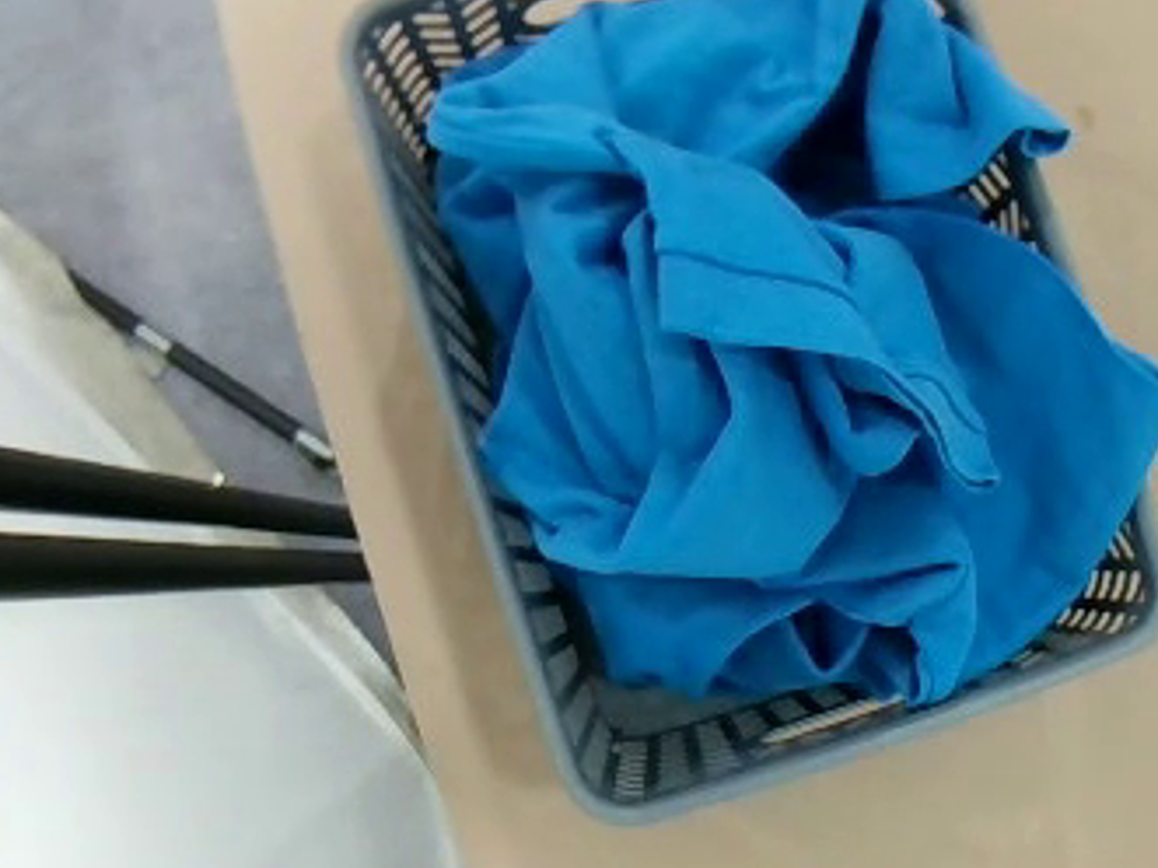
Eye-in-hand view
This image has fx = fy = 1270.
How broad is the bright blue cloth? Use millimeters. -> 197
